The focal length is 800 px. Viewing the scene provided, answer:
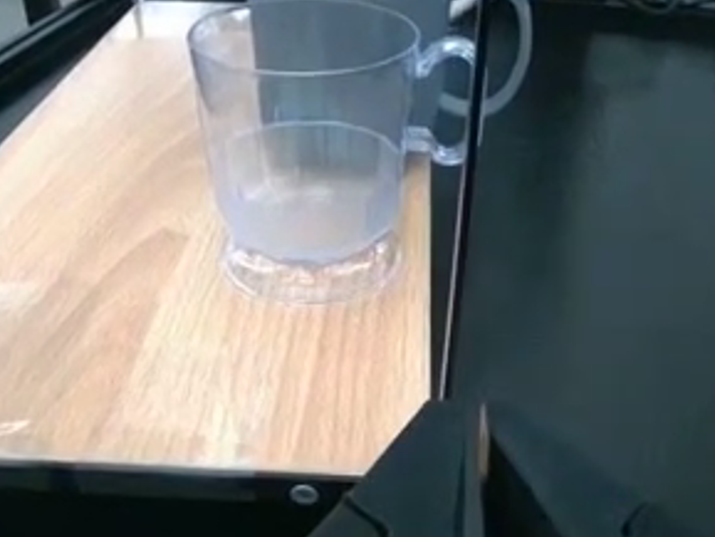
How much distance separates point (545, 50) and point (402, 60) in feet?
1.27

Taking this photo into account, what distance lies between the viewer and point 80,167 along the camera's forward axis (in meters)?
0.36

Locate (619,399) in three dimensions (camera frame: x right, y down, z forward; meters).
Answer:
(0.095, 0.047, 0.282)

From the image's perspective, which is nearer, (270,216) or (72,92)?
(270,216)

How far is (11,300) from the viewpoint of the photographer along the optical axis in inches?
10.89

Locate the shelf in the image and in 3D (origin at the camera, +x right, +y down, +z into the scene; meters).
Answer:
[72, 320], at (-0.093, 0.017, 0.267)

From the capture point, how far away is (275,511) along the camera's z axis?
0.26 metres

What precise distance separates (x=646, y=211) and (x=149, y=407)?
28.1 cm

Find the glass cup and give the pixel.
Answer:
(320, 144)

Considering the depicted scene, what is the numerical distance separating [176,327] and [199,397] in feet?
0.12

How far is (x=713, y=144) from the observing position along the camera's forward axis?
469 millimetres

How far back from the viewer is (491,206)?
41.1cm

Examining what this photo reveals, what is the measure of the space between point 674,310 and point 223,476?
21.3 centimetres

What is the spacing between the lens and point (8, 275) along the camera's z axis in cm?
28.9

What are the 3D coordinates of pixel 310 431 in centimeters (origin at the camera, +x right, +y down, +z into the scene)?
(-1.3, 4.5, 22.1)

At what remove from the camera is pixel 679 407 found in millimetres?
278

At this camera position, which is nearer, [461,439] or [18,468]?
[461,439]

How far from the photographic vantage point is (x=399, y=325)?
0.835 ft
